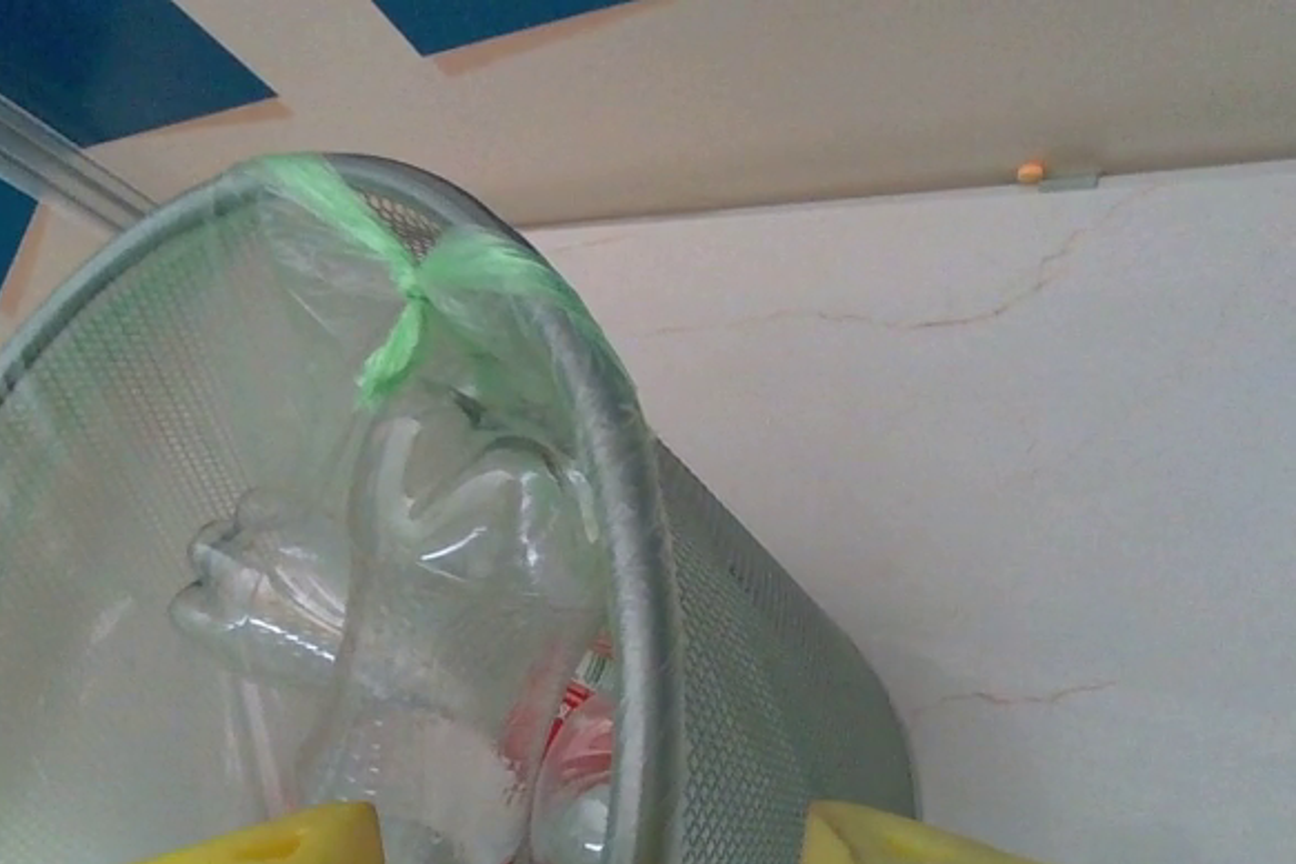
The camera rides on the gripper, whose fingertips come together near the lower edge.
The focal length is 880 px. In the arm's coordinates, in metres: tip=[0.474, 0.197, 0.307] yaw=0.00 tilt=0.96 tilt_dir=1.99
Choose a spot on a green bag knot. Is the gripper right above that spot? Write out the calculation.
Green bag knot: at (419, 300)
Going straight down, the gripper lands at: (633, 848)
Gap right in the picture ≈ -0.051 m
Gap up in the picture ≈ 0.102 m
Picture right, in the arm's axes = (cos(yaw), sin(yaw)) = (cos(0.00), sin(0.00)) = (1.000, 0.000)
Picture up, in the arm's axes = (-sin(yaw), cos(yaw)) = (0.000, 1.000)
Move = gap right × picture right + gap up × picture up = -0.051 × (1.000, 0.000) + 0.102 × (0.000, 1.000) = (-0.051, 0.102) m
Goal = tip + move = (0.474, 0.197) + (-0.051, 0.102) = (0.423, 0.299) m
Length of the move = √((-0.051)² + 0.102²) = 0.114 m
Lined up (within 0.02 m)? 0.114 ≥ 0.02, so no
